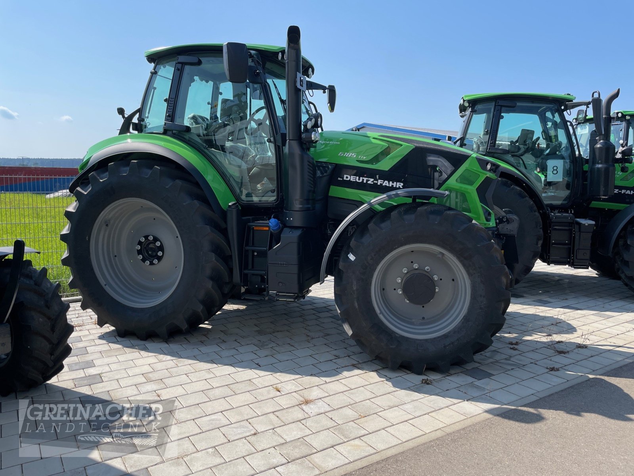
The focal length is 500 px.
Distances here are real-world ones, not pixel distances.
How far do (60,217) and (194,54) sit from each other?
336cm

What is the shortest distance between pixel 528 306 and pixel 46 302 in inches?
215

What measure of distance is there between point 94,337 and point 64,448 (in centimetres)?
212

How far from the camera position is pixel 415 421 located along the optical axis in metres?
3.29

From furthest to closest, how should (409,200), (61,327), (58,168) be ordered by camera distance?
(58,168) > (409,200) > (61,327)

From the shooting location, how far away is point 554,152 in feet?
24.2

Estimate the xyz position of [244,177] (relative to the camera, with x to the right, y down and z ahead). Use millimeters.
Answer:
(-707, -591, 4848)

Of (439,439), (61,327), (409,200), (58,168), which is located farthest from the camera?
(58,168)

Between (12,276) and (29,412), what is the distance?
92 cm

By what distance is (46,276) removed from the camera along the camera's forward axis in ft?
12.0

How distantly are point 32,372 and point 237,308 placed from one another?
272 centimetres

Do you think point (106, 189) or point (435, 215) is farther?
point (106, 189)

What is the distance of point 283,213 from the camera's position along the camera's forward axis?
15.7 ft

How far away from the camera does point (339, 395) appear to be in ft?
12.0

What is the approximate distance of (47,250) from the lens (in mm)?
6914

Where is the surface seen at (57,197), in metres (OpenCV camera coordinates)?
(-3.52, -0.55, 6.73)

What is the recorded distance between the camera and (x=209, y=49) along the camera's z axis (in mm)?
4875

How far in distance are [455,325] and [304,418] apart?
1516 millimetres

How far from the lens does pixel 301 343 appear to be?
188 inches

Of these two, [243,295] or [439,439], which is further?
[243,295]

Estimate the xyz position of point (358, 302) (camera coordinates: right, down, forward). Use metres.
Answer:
(0.34, 0.53, 4.07)

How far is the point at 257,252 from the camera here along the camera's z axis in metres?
4.67

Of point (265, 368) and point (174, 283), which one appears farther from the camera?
point (174, 283)
